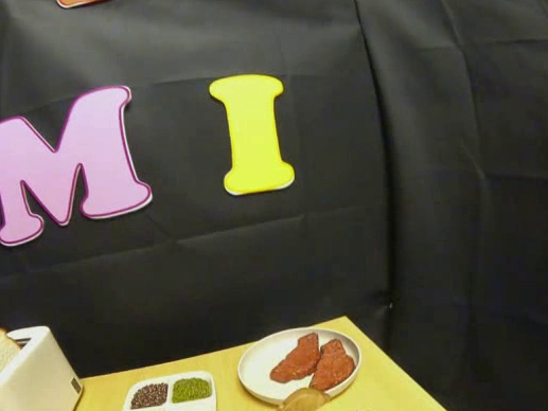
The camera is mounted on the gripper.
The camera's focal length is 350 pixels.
Depth estimate for pixel (472, 70), please.
Answer:
0.674 meters
camera to pixel (294, 265) longer than camera to pixel (351, 369)? Return a boolean.
Answer:
true
Depth of pixel (94, 385) from the viewer?
Answer:
0.496 meters
quick q: pixel (272, 275) under 2 meters from the cam? Return a boolean.
Answer:
true
what depth is pixel (334, 283) at
Answer:
0.847 meters
